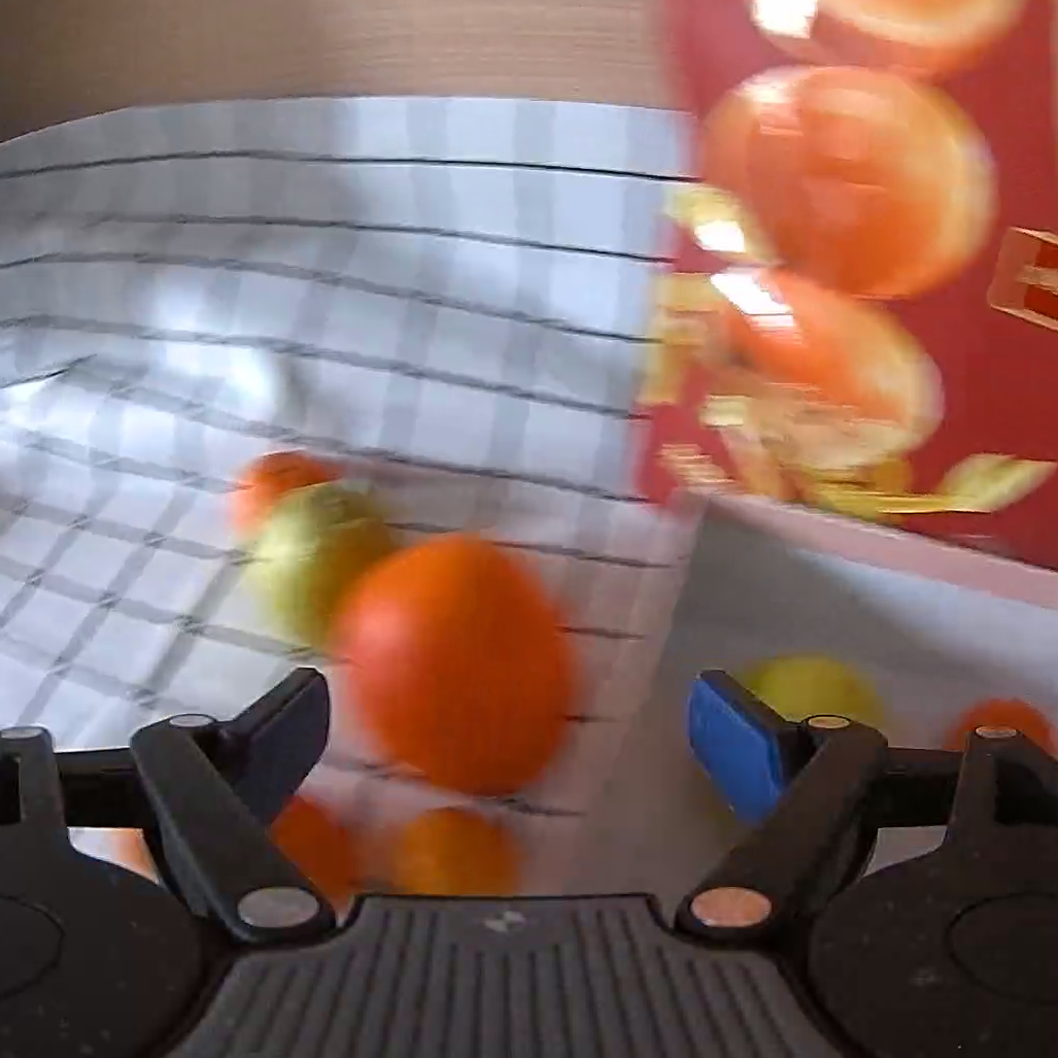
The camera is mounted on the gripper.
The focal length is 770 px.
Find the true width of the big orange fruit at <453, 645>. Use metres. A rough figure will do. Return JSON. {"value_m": 0.06}
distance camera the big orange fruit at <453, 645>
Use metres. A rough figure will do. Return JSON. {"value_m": 0.20}
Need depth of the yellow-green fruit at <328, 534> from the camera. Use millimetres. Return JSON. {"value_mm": 238}
